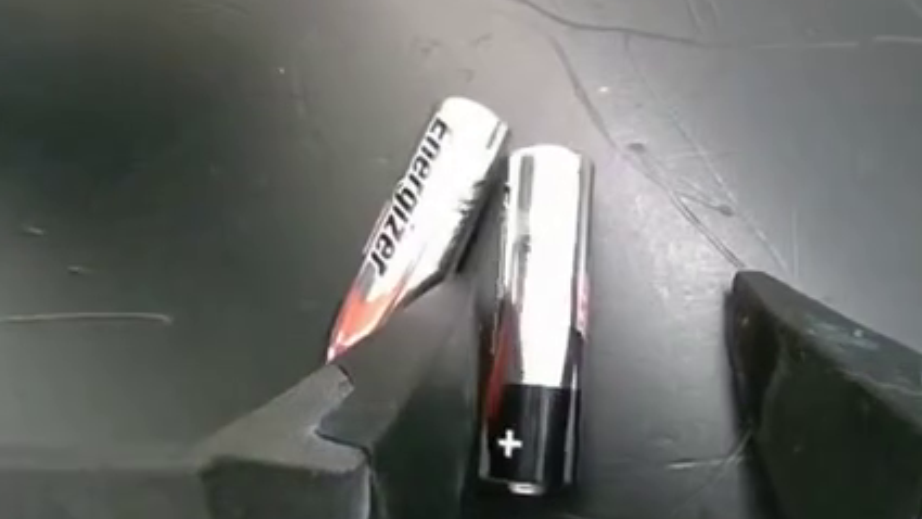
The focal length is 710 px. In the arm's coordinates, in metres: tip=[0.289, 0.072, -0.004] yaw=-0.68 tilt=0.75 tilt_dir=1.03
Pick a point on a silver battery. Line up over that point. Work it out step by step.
Silver battery: pixel (539, 313)
Where the gripper would land: (606, 308)
Gap right in the image ≈ -0.010 m
Gap up in the image ≈ -0.002 m
Image right, in the arm's axes = (cos(yaw), sin(yaw)) = (cos(-0.68), sin(-0.68)) = (0.778, -0.629)
Image up, in the arm's axes = (-sin(yaw), cos(yaw)) = (0.629, 0.778)
Move = gap right × image right + gap up × image up = -0.010 × (0.778, -0.629) + (-0.002) × (0.629, 0.778) = (-0.009, 0.005) m
Goal = tip + move = (0.289, 0.072) + (-0.009, 0.005) = (0.280, 0.077) m
Length of the move = √((-0.009)² + 0.005²) = 0.010 m
Lined up before moving (within 0.02 m)? 0.010 < 0.02, so yes
